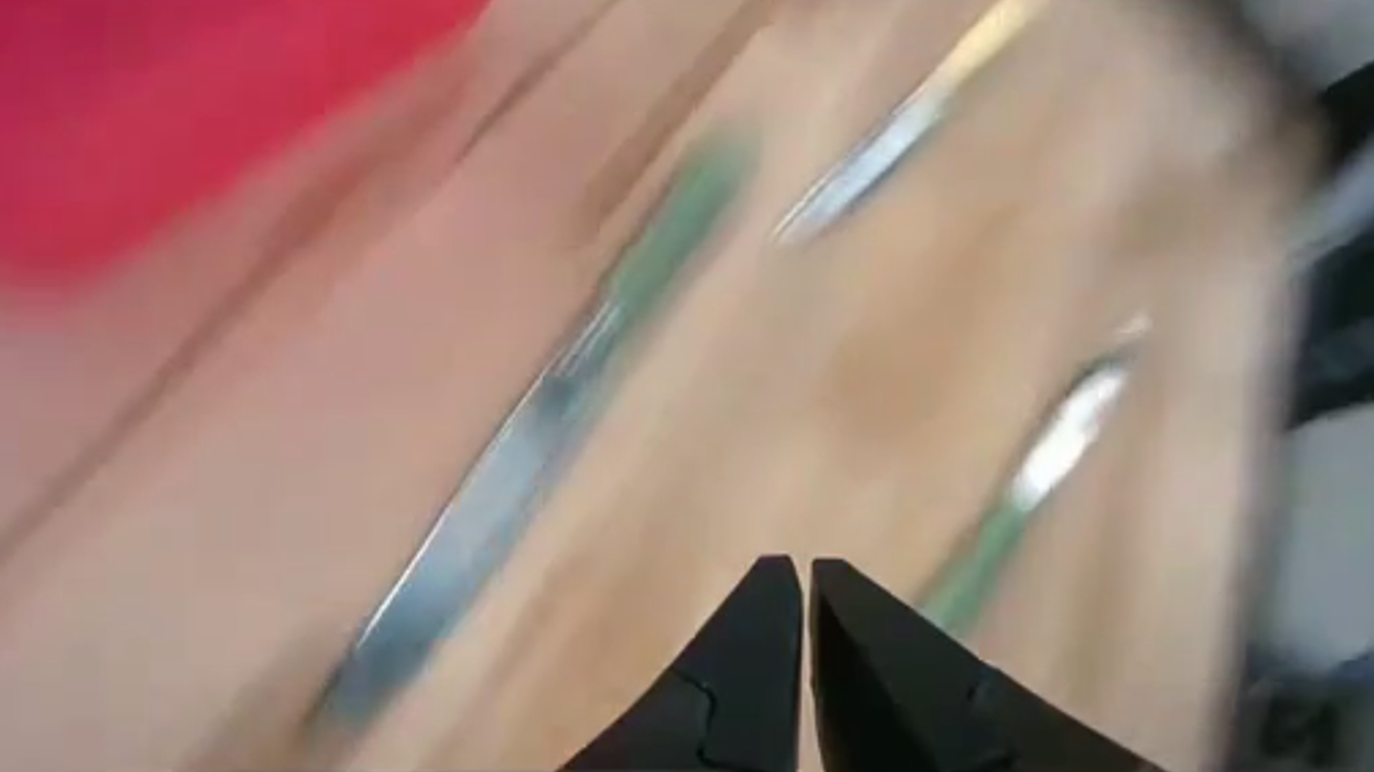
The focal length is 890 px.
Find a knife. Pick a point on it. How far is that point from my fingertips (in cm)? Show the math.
Where the fingertips would meet: at (806, 593), depth ≈ 11.0 cm
Knife: at (519, 467), depth ≈ 23.7 cm
Forward = object depth − fingertip depth = 23.7 − 11.0 = 12.7 cm
Right of the fingertips ≈ -6.5 cm
Down from the fingertips ≈ -1.1 cm
Straight-line distance = √(forward² + right² + down²) = √(12.7² + (-6.5)² + (-1.1)²) = 14.3 cm
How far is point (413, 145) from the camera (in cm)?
24.4
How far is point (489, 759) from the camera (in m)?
0.21
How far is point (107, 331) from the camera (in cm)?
19.6
